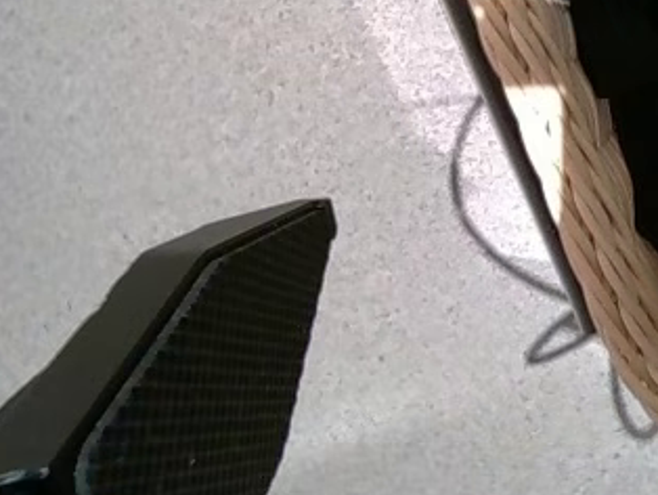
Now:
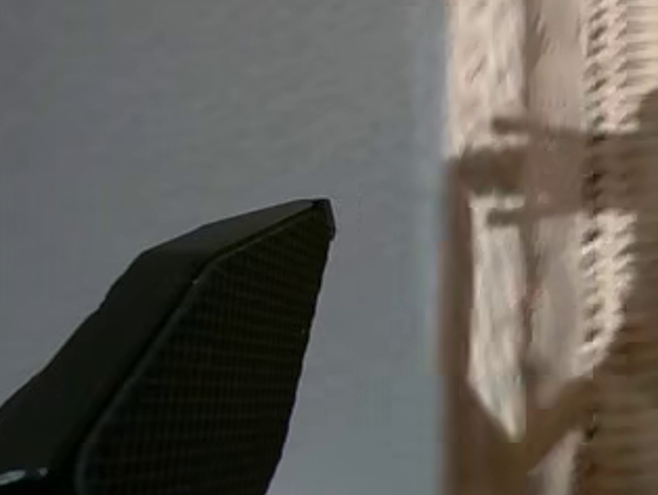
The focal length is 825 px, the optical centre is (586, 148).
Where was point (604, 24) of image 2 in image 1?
out of view
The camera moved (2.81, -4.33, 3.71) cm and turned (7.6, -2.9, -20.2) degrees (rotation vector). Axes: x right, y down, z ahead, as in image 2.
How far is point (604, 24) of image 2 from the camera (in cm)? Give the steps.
In image 1: out of view, so can't triangulate
Depth by eye ~ 23.1 cm
